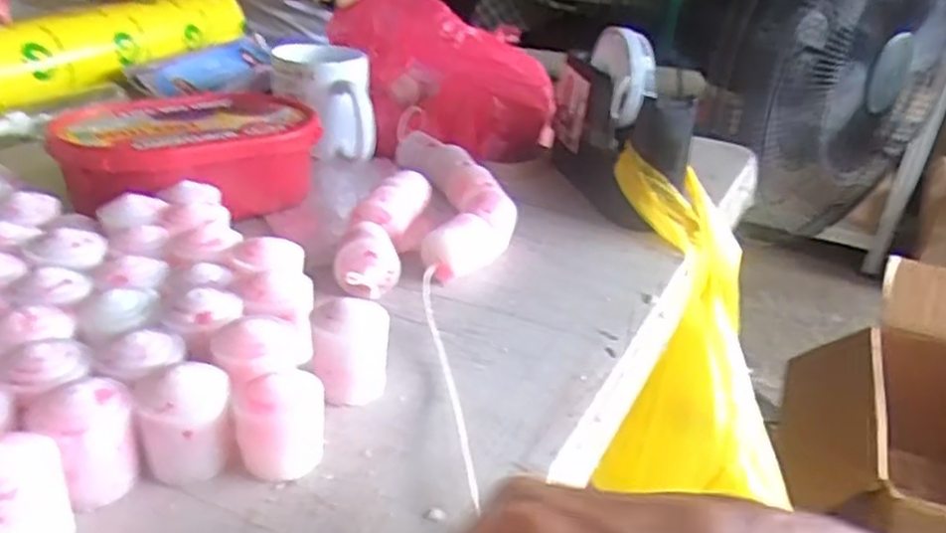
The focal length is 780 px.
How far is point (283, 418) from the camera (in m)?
0.325
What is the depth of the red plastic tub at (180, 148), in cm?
58.9
